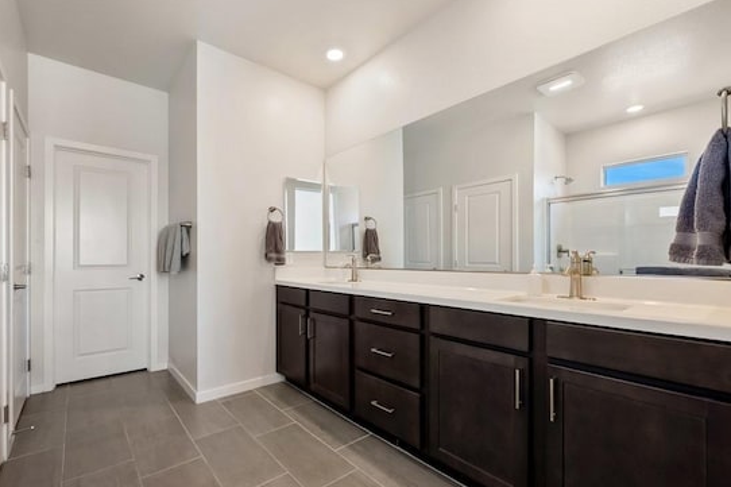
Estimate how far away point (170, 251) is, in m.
2.781
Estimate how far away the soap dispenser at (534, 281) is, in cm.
169.8
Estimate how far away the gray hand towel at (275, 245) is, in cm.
281.6
